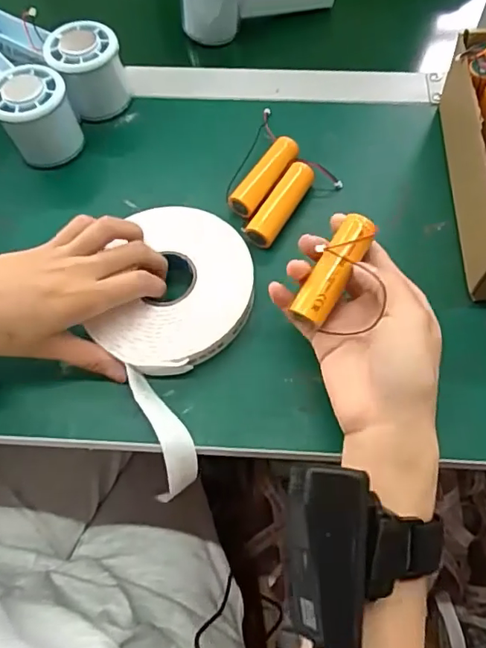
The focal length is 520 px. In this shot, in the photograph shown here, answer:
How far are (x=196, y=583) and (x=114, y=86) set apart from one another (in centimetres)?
43.6

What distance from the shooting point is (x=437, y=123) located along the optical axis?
421mm

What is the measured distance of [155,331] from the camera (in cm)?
34.2

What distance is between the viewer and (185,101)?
1.462 feet

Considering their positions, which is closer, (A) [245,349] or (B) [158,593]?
(A) [245,349]

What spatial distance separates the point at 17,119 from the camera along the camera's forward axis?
377mm

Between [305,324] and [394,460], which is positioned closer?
[394,460]

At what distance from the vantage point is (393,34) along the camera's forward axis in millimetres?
769

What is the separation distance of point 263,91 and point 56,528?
430 millimetres

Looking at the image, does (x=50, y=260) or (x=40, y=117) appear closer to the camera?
(x=50, y=260)

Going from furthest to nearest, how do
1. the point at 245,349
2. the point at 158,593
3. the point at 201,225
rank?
the point at 158,593 → the point at 201,225 → the point at 245,349

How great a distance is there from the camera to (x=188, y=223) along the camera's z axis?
40.2 cm

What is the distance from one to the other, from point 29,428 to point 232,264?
0.714 ft

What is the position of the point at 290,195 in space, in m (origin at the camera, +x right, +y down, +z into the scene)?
(0.037, -0.099, 0.387)

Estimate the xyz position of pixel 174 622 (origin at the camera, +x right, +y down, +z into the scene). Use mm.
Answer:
(-54, 240, 453)

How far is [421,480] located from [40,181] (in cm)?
36.2

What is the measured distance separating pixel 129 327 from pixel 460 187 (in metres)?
0.340

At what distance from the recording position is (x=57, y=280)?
310 millimetres

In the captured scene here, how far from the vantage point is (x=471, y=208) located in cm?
48.0

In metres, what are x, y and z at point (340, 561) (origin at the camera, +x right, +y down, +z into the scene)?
(0.042, 0.101, 0.232)

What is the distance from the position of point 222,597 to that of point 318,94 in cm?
46.1

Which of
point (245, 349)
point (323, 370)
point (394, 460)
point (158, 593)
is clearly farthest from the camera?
point (158, 593)

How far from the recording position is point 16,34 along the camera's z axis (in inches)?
17.61
